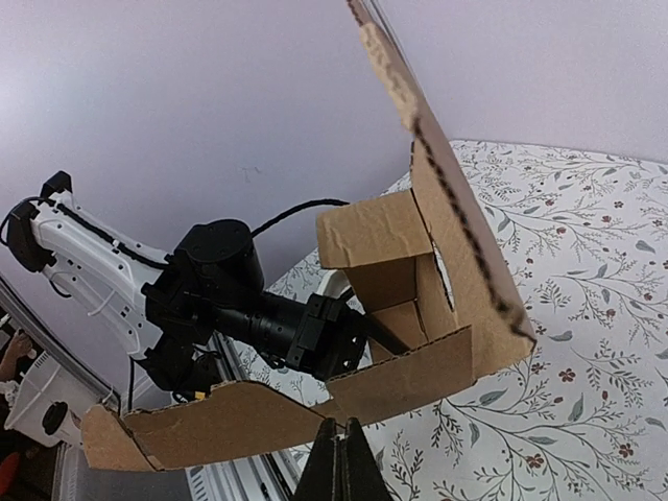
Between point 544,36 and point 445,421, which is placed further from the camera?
point 544,36

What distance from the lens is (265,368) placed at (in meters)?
0.542

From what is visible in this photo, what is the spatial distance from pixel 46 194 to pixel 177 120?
336 mm

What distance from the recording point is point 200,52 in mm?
592

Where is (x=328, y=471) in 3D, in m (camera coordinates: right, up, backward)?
(-0.002, -0.048, -0.066)

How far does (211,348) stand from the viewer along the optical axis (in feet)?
2.149

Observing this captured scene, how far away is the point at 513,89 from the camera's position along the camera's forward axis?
0.604 m

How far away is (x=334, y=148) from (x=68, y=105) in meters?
0.573

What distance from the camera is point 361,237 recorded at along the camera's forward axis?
14.7 centimetres

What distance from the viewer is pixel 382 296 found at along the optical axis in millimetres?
272

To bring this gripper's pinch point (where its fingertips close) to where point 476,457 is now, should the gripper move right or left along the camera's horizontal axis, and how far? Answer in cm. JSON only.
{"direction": "right", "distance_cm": 13.6}

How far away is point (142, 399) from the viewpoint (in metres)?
0.633

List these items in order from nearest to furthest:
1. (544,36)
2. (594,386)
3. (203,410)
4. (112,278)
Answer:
(203,410)
(594,386)
(112,278)
(544,36)

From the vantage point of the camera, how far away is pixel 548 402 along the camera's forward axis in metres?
0.288

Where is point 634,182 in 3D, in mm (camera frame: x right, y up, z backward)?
(476, 105, -422)

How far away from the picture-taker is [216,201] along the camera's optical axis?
0.689 metres

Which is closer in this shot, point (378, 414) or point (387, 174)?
point (378, 414)

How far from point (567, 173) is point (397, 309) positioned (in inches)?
18.07

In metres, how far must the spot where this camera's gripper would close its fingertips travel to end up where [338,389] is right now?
0.020

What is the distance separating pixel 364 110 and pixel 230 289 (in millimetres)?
643

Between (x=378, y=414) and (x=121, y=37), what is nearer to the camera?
(x=378, y=414)

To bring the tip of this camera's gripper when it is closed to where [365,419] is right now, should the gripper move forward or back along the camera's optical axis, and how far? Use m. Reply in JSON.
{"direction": "forward", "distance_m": 0.025}

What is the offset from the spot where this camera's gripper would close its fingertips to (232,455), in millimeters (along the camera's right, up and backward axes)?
(-39, -24, -19)

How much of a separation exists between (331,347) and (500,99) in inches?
25.23

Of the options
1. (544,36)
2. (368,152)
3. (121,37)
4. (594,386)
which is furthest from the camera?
(368,152)

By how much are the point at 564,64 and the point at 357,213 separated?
1.918ft

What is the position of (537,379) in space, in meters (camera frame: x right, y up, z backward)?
(0.211, -0.137, -0.315)
